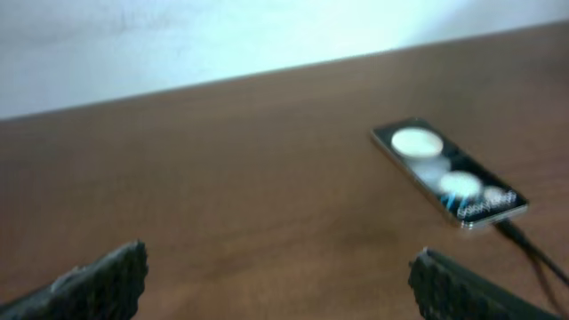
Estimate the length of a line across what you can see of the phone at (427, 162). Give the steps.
Physical size ≈ 16.9 cm
Edge pixels: (380, 126), (502, 219)
Size in pixels = √((502 − 380)² + (219 − 126)²) = 153 px
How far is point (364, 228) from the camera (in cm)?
26.4
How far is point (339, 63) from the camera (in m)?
0.574
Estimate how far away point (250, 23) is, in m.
0.523
